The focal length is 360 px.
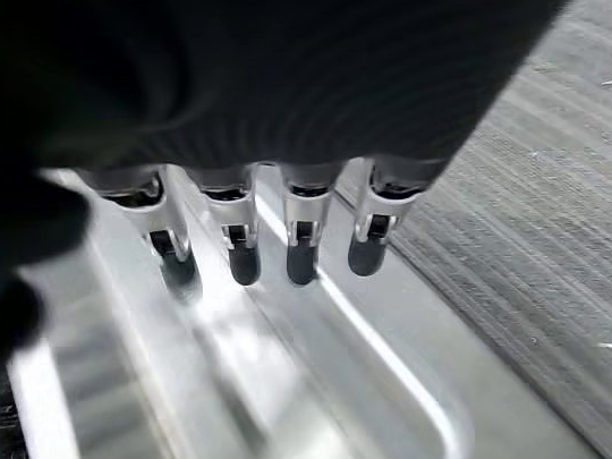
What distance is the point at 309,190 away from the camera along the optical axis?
13.2 centimetres

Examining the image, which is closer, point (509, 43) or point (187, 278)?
point (509, 43)

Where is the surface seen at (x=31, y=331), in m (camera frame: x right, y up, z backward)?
(-0.052, -0.019, -0.063)

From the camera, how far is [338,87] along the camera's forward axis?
63 millimetres

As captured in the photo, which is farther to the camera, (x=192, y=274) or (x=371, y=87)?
(x=192, y=274)

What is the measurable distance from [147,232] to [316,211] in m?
0.065

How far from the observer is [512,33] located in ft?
0.186

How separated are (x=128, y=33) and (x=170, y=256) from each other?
0.102 meters

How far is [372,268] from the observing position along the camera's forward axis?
0.534 feet

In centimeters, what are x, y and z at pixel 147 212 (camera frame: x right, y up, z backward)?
(-5.1, 0.5, -11.3)

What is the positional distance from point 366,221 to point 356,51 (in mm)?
85

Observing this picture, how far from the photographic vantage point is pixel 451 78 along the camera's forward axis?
2.47 inches

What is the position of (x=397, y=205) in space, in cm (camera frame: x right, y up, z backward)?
(3.1, 0.8, -12.6)

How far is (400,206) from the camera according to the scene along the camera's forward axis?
12.6cm

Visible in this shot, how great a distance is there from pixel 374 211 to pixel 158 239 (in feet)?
0.260

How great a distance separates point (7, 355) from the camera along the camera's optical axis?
5.7 centimetres

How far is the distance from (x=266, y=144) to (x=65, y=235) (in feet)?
0.136

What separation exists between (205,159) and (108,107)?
0.023m

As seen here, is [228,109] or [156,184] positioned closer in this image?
[228,109]

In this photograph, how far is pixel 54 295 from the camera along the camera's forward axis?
23.0 cm

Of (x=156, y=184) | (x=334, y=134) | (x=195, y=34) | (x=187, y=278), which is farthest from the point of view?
(x=187, y=278)

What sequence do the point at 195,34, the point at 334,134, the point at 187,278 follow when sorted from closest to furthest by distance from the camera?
1. the point at 195,34
2. the point at 334,134
3. the point at 187,278

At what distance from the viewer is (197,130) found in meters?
0.064
